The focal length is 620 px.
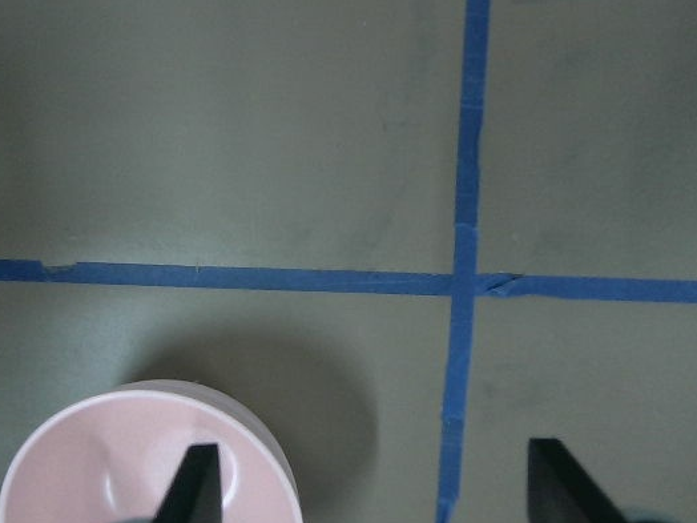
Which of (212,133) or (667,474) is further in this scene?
(667,474)

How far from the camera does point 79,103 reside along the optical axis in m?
0.263

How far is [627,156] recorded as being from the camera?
0.263m

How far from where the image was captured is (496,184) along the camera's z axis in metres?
0.266

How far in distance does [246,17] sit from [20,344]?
0.180 metres

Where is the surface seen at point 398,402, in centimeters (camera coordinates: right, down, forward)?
(2.2, 6.4, 28.2)

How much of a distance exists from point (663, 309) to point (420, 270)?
0.106m

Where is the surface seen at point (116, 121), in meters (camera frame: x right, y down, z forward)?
(-0.101, -0.061, 0.264)

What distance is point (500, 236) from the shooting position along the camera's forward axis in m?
0.270

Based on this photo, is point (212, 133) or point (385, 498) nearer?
point (212, 133)

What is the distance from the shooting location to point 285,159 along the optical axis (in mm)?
266

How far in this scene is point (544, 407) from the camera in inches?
11.07

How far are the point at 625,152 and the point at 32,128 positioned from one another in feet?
0.841

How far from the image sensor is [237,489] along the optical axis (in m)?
0.286

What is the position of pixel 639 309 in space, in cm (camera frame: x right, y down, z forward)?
(12.6, 2.1, 27.3)

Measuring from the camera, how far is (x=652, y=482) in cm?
28.5

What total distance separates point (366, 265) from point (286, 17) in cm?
11.1

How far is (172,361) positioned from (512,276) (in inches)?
6.19

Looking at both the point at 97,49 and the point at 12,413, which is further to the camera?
the point at 12,413

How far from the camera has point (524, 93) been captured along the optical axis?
0.853ft

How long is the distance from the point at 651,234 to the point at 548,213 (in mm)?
44
